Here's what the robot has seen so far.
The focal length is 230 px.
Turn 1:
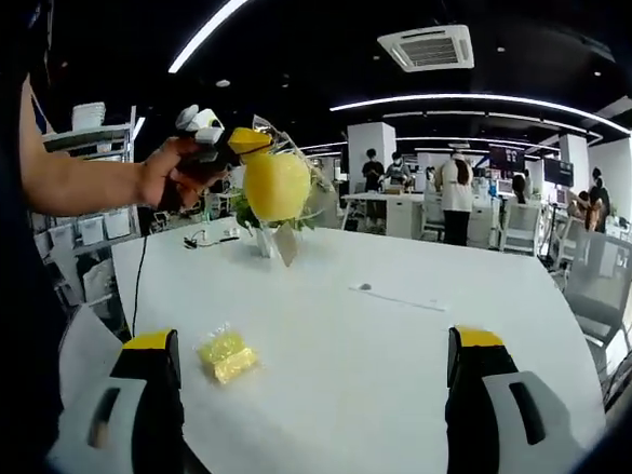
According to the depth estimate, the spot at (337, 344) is 43.0 cm from the camera.
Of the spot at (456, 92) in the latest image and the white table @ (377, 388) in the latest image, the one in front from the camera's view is the white table @ (377, 388) in the latest image.
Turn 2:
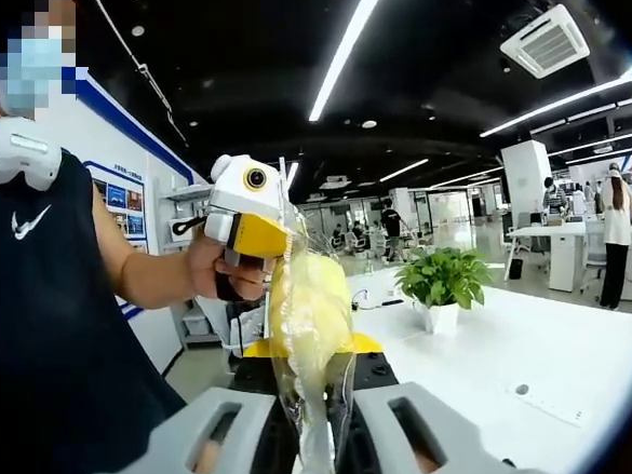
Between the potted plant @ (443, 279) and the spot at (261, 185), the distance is 67.9 cm.
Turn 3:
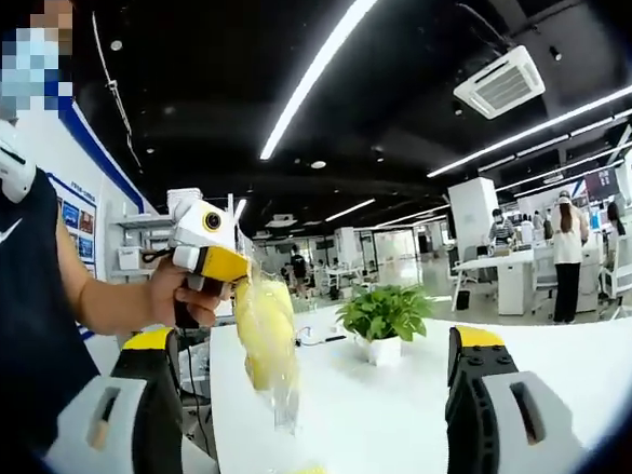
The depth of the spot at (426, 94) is 194.7 cm.
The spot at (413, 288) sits 78.8 cm from the camera.
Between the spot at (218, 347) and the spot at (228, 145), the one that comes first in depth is the spot at (218, 347).
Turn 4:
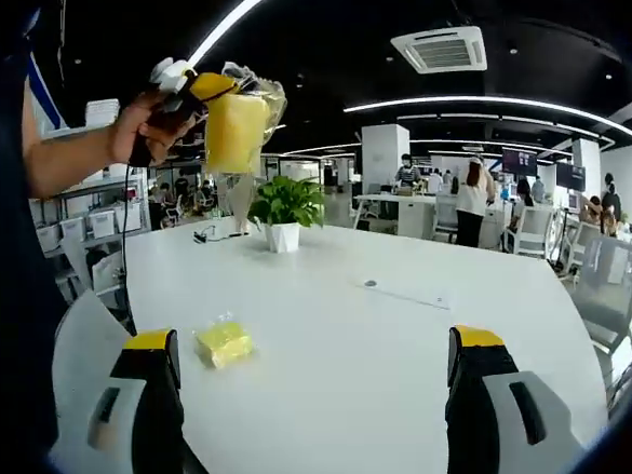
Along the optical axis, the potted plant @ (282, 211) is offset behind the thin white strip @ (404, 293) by 31.0 cm.
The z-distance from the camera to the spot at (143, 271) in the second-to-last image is 177.8 cm.
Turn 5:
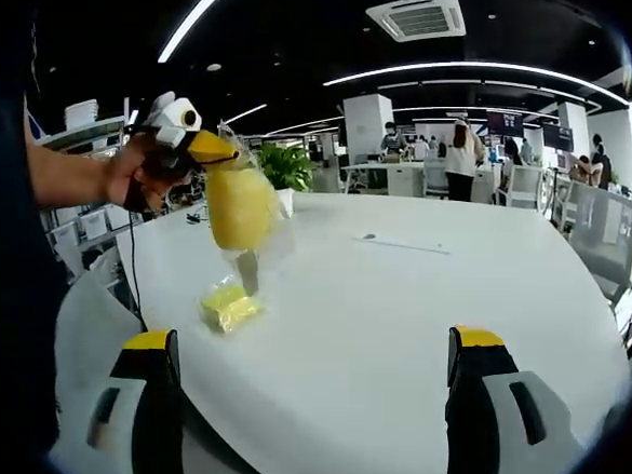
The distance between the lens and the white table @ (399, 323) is 32.1 cm.
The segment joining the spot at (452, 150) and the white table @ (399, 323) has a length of 255.0 cm.
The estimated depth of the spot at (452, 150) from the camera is 212.3 cm.
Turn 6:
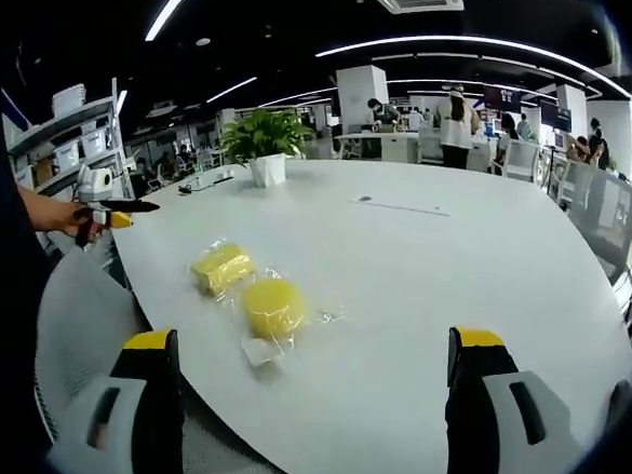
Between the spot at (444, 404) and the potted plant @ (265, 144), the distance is 89.4 cm.
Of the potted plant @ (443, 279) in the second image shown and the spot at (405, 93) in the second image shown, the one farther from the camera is the spot at (405, 93) in the second image shown.
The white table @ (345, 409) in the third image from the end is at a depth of 25.4 cm.
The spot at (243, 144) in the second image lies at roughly 346.3 cm from the camera.
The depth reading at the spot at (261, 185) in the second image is 22.9 cm.
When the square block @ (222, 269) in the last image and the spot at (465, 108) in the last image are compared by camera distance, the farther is the spot at (465, 108) in the last image.
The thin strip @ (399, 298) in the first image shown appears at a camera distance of 58.1 cm.
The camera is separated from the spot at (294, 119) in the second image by 294.6 cm.
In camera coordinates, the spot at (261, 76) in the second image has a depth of 190.9 cm.
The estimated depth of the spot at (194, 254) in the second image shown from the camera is 22.7 cm.
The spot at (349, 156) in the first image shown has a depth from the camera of 605.9 cm.
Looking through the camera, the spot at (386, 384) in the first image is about 31.0 cm away.
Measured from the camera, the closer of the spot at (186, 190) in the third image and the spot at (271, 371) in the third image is the spot at (271, 371) in the third image.
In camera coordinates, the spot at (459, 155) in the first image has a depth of 214.6 cm.
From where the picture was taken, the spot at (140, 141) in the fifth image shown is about 19.4 cm away.
